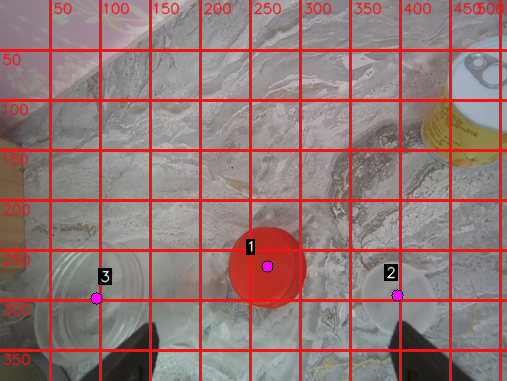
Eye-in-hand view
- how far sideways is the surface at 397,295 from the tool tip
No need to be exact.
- Right by 11 cm.
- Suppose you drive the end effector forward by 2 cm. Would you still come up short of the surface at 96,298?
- Yes.
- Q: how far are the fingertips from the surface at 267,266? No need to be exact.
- 12 cm.
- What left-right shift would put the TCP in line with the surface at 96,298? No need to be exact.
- Left by 11 cm.
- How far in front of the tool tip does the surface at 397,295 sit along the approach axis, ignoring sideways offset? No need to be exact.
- 9 cm.
